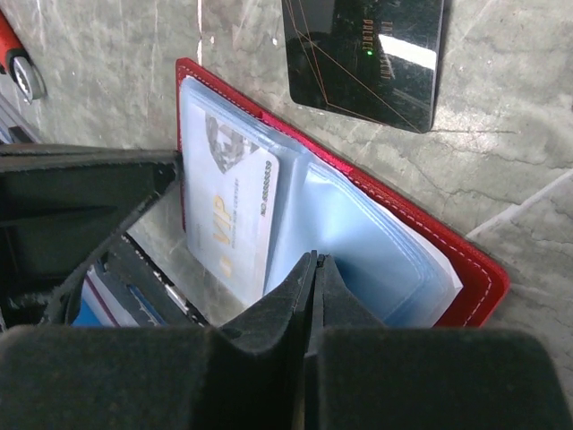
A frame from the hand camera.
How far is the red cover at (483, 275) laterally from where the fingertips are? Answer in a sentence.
Seen from the wrist camera, the red cover is offset from the fingertips by 4.8 cm right.
